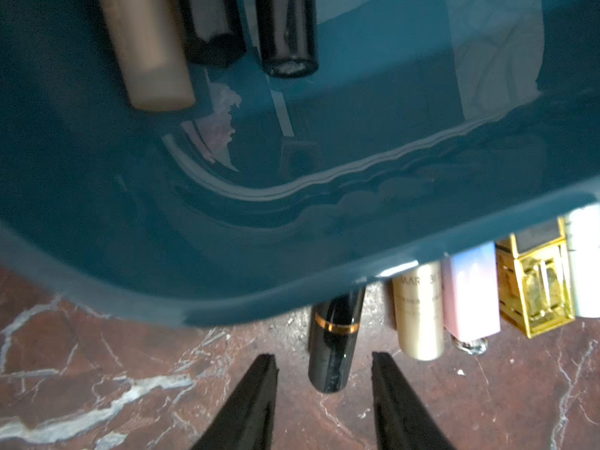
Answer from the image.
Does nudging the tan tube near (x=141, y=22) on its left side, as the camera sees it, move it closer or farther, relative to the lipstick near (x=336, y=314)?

closer

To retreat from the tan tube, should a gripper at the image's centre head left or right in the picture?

right

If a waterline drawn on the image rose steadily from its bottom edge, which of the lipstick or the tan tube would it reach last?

the tan tube

